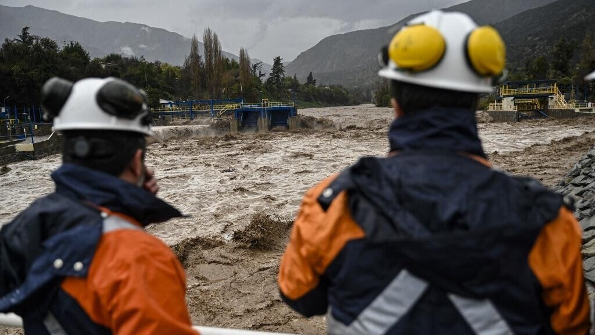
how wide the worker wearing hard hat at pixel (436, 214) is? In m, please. 0.6 metres, roughly.
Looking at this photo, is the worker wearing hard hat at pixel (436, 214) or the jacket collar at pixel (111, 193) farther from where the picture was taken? My answer is the jacket collar.
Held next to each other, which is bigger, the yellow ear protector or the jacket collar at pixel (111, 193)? The jacket collar, I'd say.
